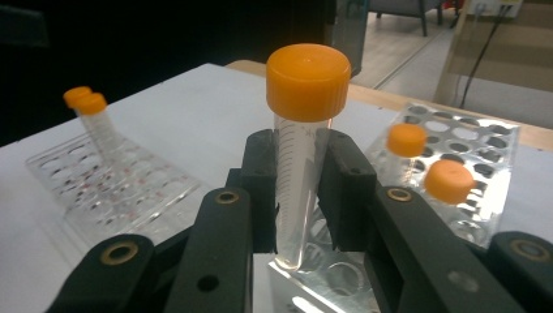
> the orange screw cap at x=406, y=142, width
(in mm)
19 mm
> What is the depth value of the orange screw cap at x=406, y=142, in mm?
158 mm
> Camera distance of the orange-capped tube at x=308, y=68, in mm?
62 mm
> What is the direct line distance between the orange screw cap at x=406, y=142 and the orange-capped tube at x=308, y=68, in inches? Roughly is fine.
5 in
